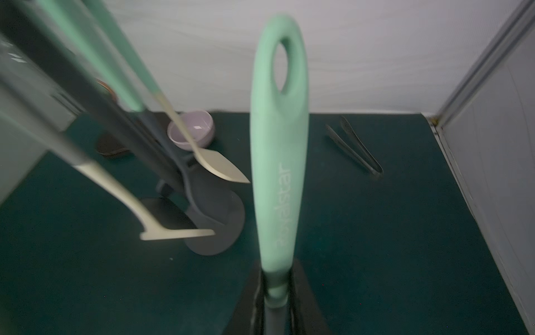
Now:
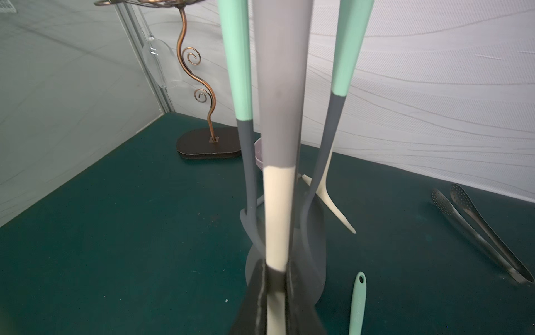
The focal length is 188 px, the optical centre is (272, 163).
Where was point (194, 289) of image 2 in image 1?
[144, 261]
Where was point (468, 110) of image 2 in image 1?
[334, 52]
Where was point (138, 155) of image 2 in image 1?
[60, 169]
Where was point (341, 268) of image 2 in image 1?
hidden
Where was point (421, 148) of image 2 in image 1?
[315, 92]
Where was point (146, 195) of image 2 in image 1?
[81, 204]
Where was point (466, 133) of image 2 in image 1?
[340, 72]
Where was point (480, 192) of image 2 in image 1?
[364, 116]
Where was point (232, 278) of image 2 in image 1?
[174, 242]
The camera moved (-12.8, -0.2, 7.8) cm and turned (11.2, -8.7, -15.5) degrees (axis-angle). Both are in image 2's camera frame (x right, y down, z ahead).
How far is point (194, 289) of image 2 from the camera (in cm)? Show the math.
In image 1: (144, 261)
Lens distortion: small, but non-square pixels can throw off triangulation
Depth ≈ 31.1 cm
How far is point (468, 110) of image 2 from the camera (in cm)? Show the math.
In image 1: (334, 52)
Lens distortion: small, but non-square pixels can throw off triangulation
Depth ≈ 37.7 cm
